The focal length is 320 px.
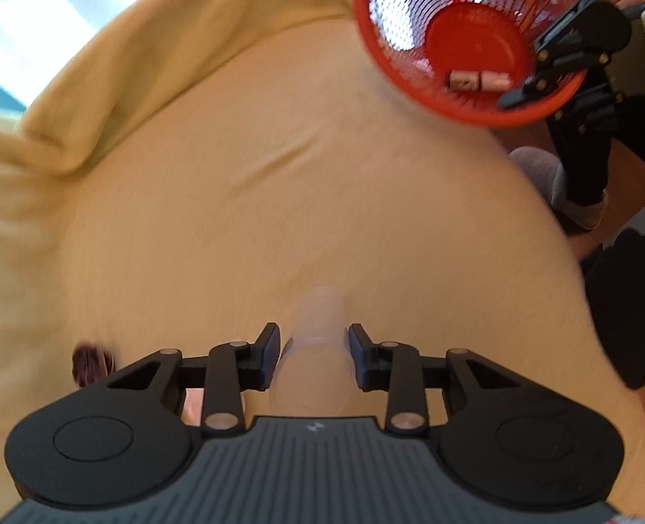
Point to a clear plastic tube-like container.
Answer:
[313, 357]

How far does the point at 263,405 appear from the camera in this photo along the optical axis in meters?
0.23

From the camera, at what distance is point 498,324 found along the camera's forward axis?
20.1cm

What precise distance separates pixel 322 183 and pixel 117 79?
38.0 cm

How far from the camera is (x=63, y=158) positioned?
0.38 metres

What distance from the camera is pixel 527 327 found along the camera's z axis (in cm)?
19.4

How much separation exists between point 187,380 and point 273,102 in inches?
13.21

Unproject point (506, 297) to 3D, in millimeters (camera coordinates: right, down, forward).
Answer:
(138, 27, 205)

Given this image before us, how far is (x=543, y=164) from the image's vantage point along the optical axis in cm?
55.1

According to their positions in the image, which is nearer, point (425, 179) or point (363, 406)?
point (363, 406)

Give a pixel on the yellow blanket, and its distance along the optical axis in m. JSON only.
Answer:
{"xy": [239, 196], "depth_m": 0.302}

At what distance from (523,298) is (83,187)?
0.64m

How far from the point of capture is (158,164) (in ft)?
1.20

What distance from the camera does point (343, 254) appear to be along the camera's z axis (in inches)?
9.93

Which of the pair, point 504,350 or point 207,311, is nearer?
point 504,350

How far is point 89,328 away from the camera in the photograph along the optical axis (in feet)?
1.03

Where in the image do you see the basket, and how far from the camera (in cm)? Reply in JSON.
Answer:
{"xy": [395, 77], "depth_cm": 23.2}

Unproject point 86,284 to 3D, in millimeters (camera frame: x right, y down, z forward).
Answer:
(-319, 34, 338)

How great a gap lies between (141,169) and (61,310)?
9.22 inches

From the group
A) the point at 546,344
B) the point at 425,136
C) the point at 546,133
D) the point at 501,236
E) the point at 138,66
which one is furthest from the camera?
the point at 546,133
